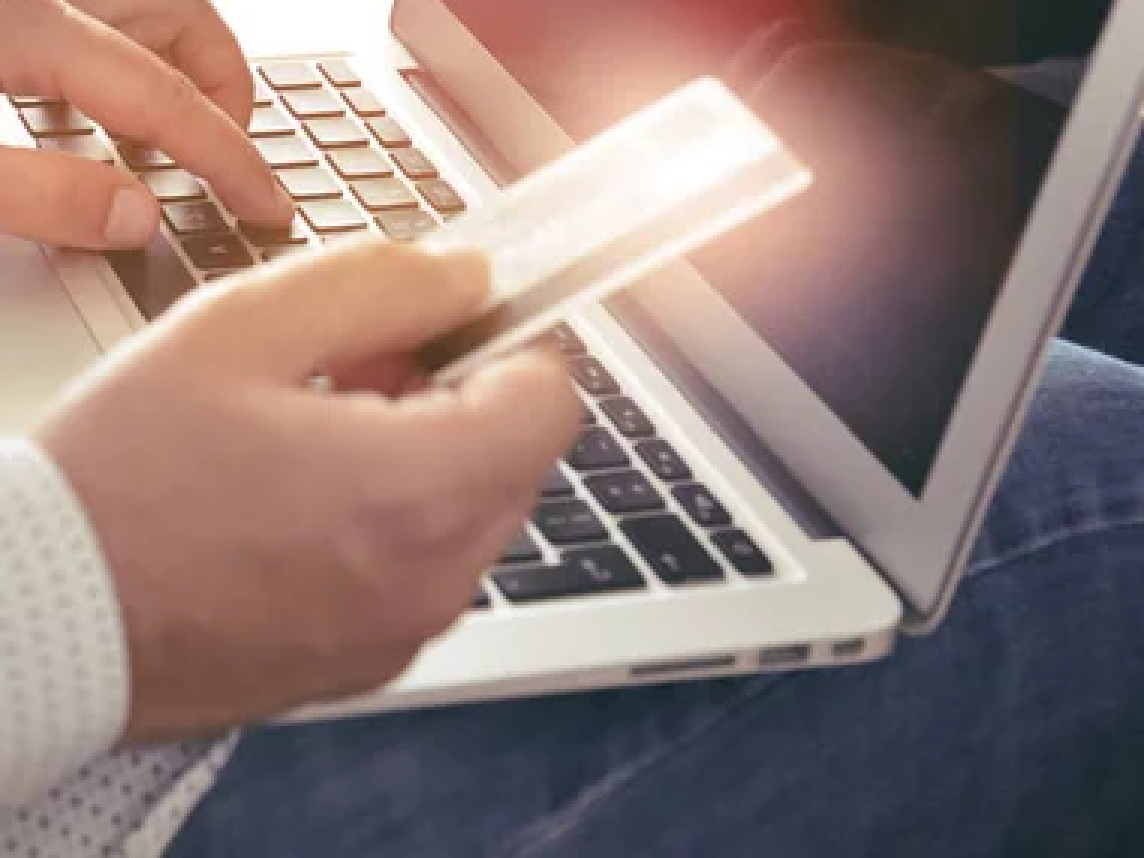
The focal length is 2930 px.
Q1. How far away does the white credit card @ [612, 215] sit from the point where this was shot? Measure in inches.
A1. Around 20.8 inches

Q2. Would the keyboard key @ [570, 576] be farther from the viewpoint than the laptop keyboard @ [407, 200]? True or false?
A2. False

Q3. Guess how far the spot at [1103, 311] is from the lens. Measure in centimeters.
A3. Around 77.4 centimeters

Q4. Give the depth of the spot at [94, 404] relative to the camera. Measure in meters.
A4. Around 0.518 meters

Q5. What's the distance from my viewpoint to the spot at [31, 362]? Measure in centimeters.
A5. Around 64.0 centimeters

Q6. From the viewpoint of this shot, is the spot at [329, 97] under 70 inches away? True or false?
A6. True

